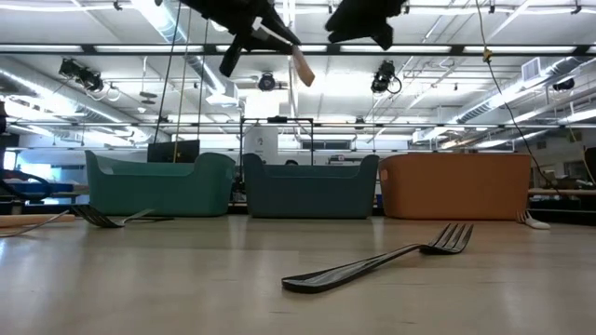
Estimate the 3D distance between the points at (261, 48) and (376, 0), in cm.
17.7
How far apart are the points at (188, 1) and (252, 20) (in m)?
0.091
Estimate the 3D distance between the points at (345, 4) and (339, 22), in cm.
2.5
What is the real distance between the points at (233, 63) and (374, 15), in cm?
22.2
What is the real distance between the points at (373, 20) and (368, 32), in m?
0.019
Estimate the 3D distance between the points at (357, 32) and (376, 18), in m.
0.038
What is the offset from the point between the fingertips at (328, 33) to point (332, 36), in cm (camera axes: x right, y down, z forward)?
0.8, -0.1, 1.0
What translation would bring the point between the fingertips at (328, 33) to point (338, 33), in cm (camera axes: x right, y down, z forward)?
1.6, -0.6, 1.0
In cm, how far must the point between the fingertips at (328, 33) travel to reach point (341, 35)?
2.1
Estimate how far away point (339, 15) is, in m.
0.405
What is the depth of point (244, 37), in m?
0.455
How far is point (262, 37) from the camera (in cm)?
45.8
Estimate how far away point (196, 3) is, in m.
0.423
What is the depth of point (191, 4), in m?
0.427
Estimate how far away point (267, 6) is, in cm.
43.4
